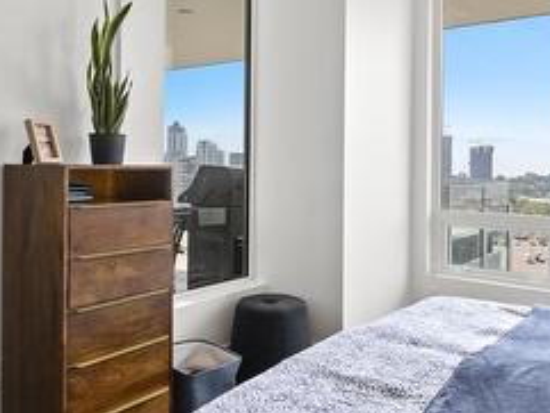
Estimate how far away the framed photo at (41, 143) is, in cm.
206.2
